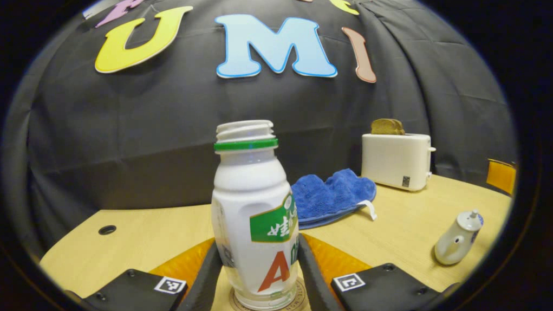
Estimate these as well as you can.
**please estimate depth for the surface at column 340, row 117
(in m)**
0.50 m.

**Quick one: depth of the surface at column 325, row 173, in m?**
0.52 m.

**What's farther from the viewpoint: the surface at column 334, row 75 or the surface at column 167, row 63?**
The surface at column 334, row 75.

**Quick sanity check: the surface at column 309, row 123 more than 1 m out from the camera? (Y/N)**
N.

